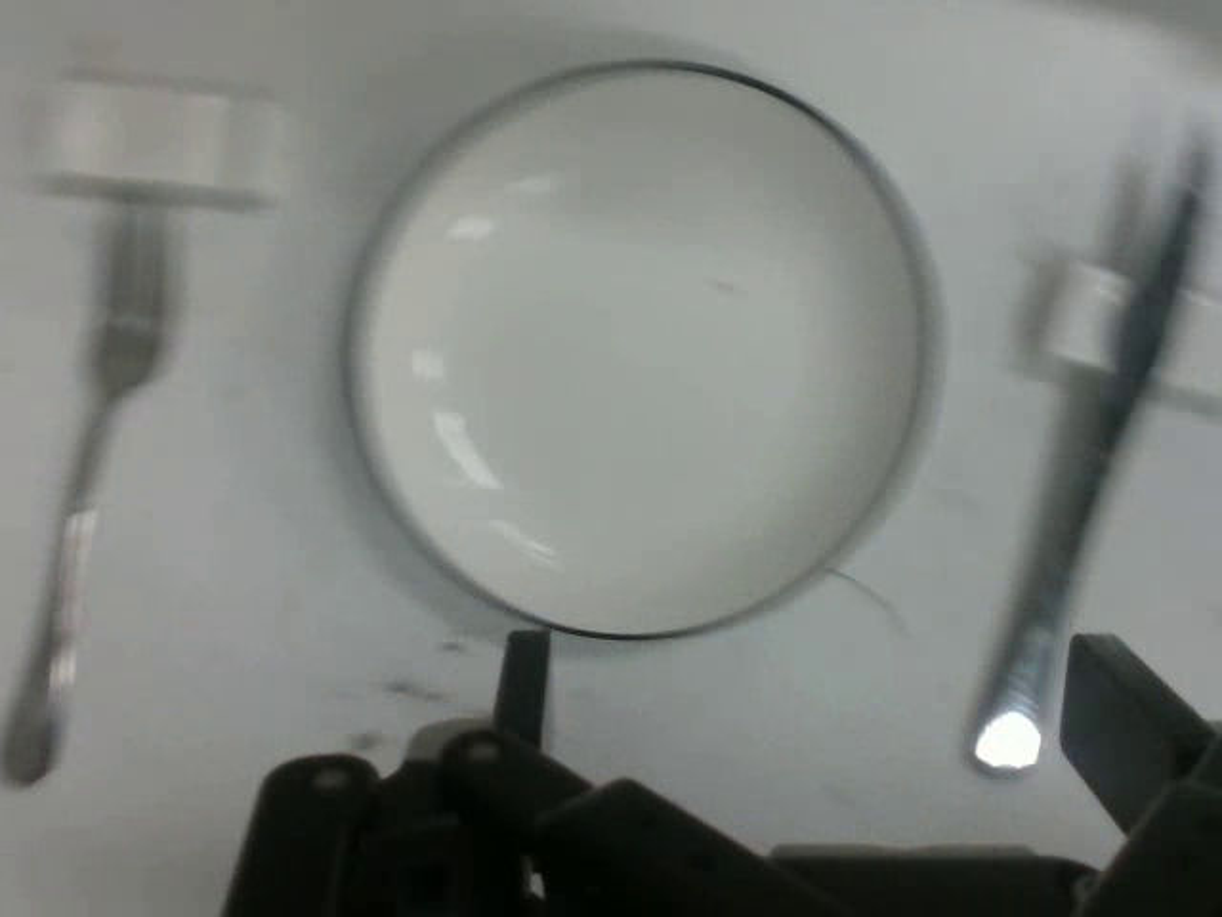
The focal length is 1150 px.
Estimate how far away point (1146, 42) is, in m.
0.393
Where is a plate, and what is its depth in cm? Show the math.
Position in the image: (638, 354)
Edge pixels: (350, 350), (928, 350)
Size in pixels = 928 - 350 = 578 px
Real size ≈ 19.8 cm
Depth = focal length * real size / size in pixels = 1150 * 19.8 / 578 = 39.4 cm
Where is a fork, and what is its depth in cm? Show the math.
Position in the image: (128, 339)
Edge pixels: (36, 779), (152, 202)
Size in pixels = sqrt((152 - 36)^2 + (779 - 202)^2) = 589 px
Real size ≈ 20.8 cm
Depth = focal length * real size / size in pixels = 1150 * 20.8 / 589 = 40.6 cm
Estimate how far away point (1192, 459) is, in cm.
39.2
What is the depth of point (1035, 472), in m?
0.396
